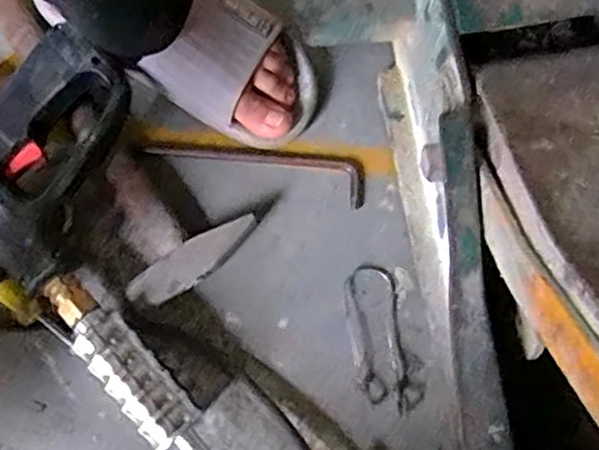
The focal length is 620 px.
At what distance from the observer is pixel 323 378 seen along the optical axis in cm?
48.7

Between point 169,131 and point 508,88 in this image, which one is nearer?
point 508,88

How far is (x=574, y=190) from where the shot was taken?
13.26 inches

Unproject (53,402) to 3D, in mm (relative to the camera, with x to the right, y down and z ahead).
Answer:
(-189, 136, 476)

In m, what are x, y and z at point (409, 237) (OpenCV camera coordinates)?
(0.088, 0.010, 0.498)

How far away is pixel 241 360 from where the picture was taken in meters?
0.49

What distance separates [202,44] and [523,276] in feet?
0.94

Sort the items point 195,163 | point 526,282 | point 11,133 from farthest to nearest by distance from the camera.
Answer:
point 195,163 > point 11,133 > point 526,282

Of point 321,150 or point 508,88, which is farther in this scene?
point 321,150

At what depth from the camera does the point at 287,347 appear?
494 millimetres

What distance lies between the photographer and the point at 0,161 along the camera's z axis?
1.520 ft

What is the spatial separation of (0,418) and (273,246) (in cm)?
24.7

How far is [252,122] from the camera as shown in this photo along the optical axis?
1.616ft

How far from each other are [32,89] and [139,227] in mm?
131

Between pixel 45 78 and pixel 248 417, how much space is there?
0.985ft

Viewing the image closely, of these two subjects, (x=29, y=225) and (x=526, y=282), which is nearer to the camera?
(x=526, y=282)

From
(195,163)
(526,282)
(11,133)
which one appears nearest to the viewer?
(526,282)

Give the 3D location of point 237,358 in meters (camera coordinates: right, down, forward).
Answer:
(-0.049, 0.106, 0.490)

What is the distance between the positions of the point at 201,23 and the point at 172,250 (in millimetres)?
175

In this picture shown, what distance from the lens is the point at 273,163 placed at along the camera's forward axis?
50.9 centimetres

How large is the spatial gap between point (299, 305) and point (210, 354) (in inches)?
3.14

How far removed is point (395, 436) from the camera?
1.539 ft

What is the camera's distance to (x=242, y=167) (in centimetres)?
51.3
